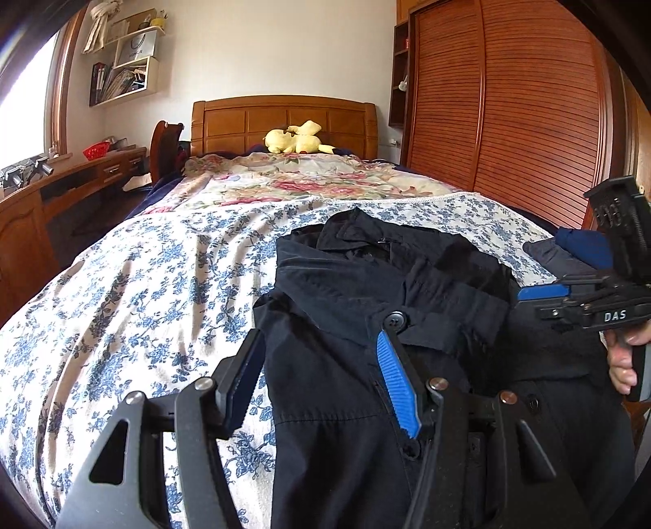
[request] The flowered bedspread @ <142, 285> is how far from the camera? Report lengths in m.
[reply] 0.337m
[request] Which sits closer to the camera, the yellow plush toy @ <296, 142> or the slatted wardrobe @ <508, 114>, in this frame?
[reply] the slatted wardrobe
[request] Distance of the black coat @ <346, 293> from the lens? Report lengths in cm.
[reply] 32.7cm
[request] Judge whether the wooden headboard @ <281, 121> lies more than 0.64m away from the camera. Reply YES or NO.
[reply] YES
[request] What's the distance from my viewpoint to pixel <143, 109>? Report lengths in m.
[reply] 1.257m
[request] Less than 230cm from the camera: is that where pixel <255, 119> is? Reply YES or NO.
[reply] YES
